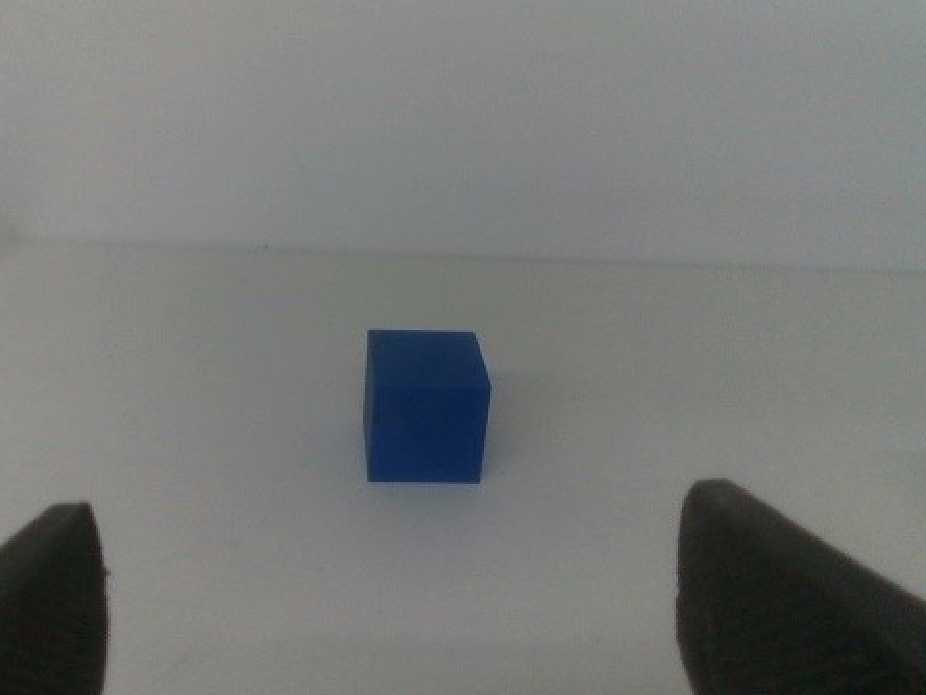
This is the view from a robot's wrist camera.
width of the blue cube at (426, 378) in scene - 0.050 metres.
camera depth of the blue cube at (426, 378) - 0.392 metres.
